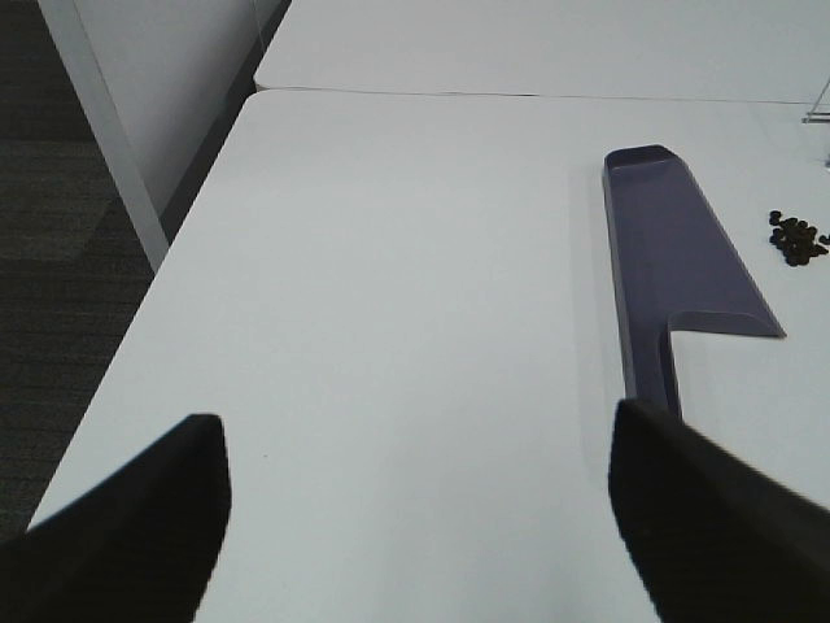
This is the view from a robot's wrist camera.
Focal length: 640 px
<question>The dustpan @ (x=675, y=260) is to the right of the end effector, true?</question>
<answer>Yes.</answer>
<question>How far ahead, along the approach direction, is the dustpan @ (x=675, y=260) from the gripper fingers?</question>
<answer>0.375 m.</answer>
